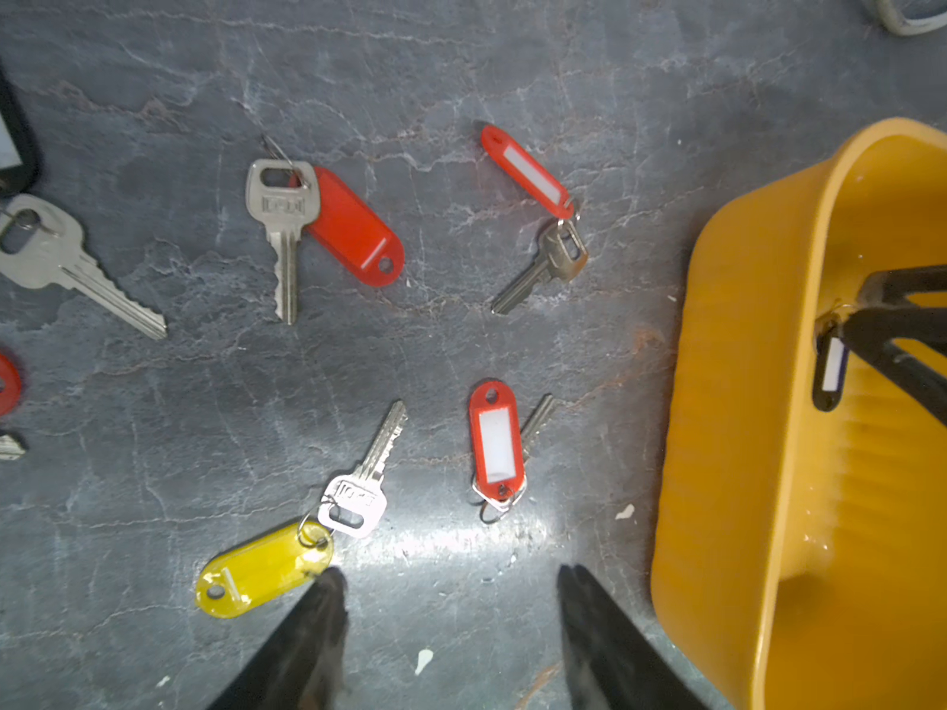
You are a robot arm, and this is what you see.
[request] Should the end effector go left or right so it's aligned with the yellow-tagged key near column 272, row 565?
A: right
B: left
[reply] B
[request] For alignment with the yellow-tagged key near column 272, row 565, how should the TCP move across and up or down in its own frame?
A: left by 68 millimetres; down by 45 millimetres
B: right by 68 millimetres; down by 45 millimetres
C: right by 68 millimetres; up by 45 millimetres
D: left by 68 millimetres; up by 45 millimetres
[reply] A
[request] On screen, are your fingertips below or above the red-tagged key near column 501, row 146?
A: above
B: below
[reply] B
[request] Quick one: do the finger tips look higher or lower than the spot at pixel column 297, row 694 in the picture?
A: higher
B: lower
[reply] A
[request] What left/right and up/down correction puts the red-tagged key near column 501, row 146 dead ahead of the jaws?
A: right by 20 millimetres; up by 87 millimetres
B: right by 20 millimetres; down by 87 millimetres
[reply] A
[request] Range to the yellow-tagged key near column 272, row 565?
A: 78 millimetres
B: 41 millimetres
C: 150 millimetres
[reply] C
